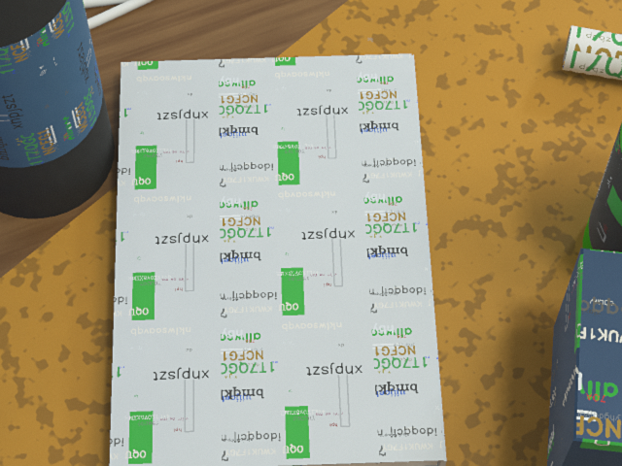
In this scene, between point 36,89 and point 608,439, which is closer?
point 608,439

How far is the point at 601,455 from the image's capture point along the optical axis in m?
0.486

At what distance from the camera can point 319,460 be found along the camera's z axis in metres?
0.530

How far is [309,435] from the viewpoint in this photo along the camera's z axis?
0.534 metres

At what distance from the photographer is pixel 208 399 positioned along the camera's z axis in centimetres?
54.0

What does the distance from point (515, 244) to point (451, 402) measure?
0.234ft

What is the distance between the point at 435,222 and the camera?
0.588 meters

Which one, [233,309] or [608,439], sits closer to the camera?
[608,439]

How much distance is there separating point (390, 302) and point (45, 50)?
15.7 cm

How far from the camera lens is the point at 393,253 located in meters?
0.568

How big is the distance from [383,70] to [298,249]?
8.8cm

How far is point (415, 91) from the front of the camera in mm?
603

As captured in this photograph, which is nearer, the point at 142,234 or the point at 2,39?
the point at 2,39

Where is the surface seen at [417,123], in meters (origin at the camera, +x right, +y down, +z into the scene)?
(0.042, -0.043, 0.596)

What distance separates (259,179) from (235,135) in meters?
0.022

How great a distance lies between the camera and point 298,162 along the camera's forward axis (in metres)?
0.587

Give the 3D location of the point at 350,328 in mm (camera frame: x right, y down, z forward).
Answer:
(14, 35, 553)
